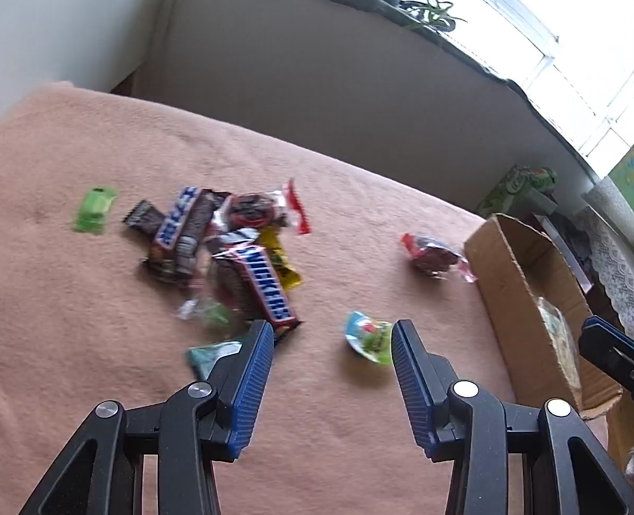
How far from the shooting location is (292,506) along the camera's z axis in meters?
0.14

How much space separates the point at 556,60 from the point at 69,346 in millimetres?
2112

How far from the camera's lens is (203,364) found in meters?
0.17

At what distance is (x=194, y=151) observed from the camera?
0.919 ft

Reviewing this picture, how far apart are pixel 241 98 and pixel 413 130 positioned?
45.3 centimetres

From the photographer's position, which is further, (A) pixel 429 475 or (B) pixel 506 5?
(B) pixel 506 5

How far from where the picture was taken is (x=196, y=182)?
25.8 cm

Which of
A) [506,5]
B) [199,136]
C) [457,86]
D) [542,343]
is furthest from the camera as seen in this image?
[506,5]

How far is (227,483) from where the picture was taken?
0.445ft

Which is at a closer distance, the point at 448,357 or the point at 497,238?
the point at 448,357

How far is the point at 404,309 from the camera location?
0.27m

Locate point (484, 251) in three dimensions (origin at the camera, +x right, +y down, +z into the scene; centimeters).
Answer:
(19.0, -0.6, 33.5)

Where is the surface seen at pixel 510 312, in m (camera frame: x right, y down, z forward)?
(0.195, 0.058, 0.283)

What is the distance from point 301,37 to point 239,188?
0.52m

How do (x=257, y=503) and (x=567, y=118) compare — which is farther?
(x=567, y=118)

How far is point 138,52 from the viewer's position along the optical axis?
52.6 centimetres

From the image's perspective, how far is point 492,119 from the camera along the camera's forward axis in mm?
759

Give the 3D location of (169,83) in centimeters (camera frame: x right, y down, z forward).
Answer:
(-36.3, -41.4, 64.3)

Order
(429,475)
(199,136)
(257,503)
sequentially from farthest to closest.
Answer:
(199,136)
(429,475)
(257,503)

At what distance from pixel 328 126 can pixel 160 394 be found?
0.75m

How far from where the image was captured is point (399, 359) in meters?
0.10

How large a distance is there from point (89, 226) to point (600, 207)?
5.153ft

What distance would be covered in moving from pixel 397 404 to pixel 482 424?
162mm
